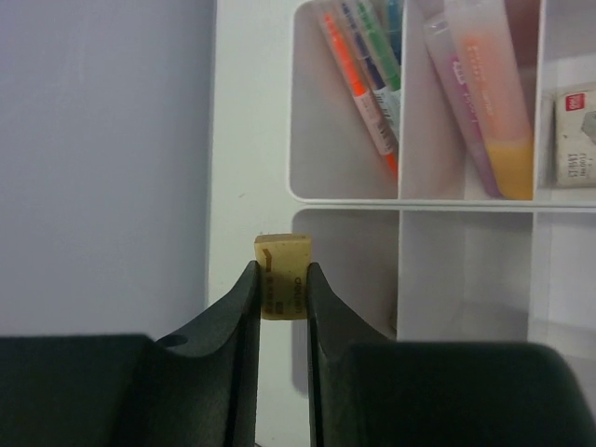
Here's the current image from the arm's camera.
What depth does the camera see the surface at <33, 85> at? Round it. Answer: around 12 inches
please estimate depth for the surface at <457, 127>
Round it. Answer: around 8 inches
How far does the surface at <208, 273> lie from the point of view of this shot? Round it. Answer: around 17 inches
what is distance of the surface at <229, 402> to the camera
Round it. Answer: around 3 inches
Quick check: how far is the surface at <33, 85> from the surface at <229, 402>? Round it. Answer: around 14 inches
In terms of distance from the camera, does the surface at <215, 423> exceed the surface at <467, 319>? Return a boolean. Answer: false
